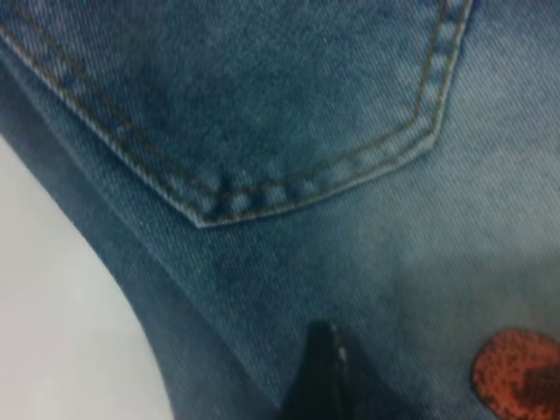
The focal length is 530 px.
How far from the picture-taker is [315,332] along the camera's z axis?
0.389 ft
